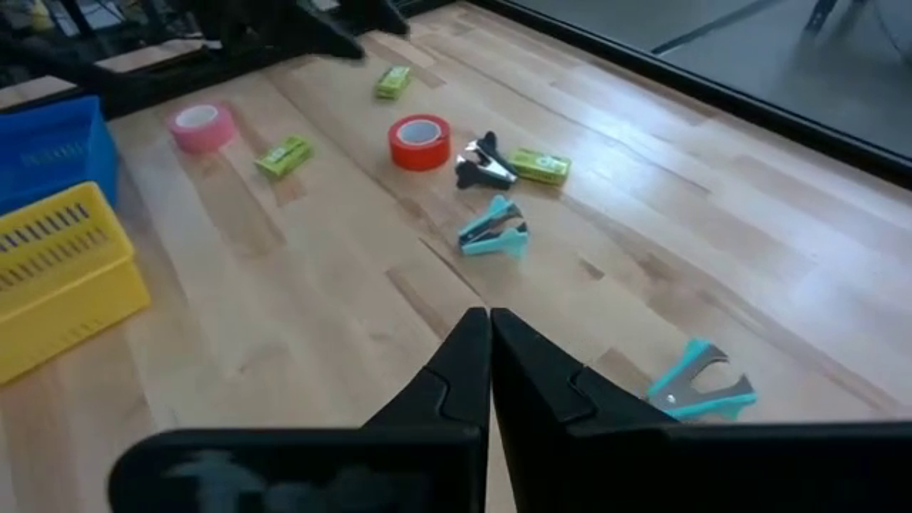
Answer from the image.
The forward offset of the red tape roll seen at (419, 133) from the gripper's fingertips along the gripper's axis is 15 in.
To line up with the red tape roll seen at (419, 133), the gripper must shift left.
